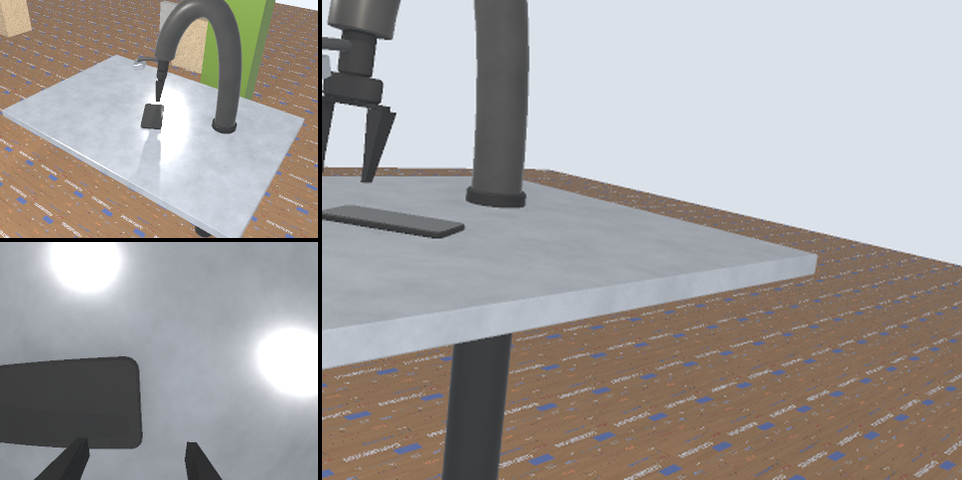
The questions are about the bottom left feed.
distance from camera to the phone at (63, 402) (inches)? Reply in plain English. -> From the lens, the phone at (63, 402) is about 6.1 inches away.
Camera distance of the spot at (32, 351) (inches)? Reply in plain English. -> The depth of the spot at (32, 351) is 6.1 inches.
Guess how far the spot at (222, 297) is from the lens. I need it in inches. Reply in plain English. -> Looking through the camera, the spot at (222, 297) is about 6.1 inches away.
